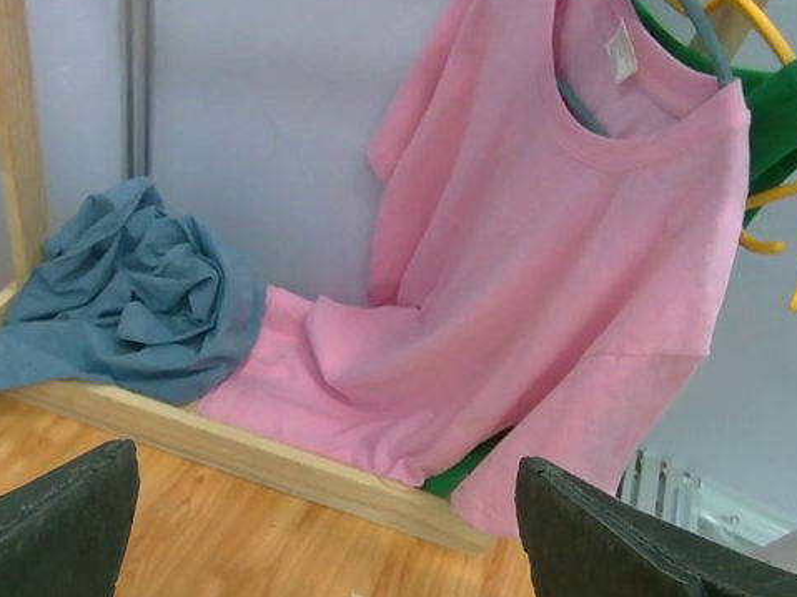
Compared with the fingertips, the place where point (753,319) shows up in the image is higher.
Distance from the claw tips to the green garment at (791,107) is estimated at 35.3 cm.
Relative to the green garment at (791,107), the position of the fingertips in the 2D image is lower.
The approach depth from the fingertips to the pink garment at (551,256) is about 28.3 cm.
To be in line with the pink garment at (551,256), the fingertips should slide 15.3 cm right.
